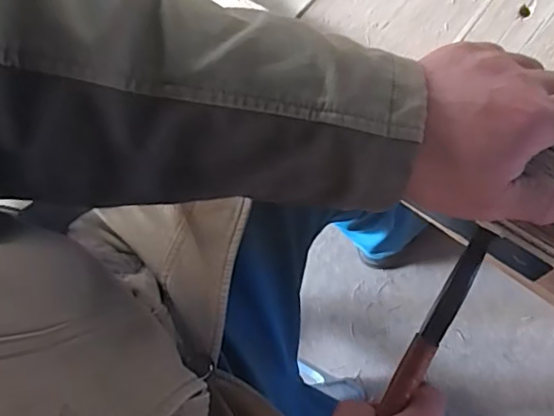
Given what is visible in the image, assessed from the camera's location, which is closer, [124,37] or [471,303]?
[124,37]

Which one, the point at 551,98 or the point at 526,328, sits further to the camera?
the point at 526,328

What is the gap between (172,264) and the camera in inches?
16.84

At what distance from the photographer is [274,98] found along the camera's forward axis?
28.5 cm

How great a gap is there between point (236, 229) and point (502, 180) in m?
0.248

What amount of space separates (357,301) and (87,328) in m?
0.784

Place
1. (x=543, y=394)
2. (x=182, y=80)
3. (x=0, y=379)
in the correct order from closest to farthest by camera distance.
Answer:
(x=0, y=379)
(x=182, y=80)
(x=543, y=394)

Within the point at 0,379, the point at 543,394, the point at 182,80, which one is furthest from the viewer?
the point at 543,394

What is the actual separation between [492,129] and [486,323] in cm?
76.6

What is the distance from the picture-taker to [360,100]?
284 mm

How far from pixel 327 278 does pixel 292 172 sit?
75.8 centimetres

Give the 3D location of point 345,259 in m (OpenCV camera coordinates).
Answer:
(0.133, 0.099, 1.045)

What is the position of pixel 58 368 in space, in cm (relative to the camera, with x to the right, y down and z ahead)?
(-8.4, 6.4, 23.9)

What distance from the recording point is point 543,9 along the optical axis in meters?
0.437

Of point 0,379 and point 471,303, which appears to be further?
point 471,303

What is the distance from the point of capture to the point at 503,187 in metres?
0.286

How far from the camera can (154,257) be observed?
17.04 inches

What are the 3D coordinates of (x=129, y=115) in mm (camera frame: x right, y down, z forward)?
(-68, -44, 289)

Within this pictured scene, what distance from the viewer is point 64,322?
10.12 inches

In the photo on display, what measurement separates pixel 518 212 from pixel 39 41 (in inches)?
9.82

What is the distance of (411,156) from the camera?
0.934 feet

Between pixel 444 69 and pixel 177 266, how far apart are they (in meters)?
0.237

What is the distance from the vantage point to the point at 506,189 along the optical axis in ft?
0.942
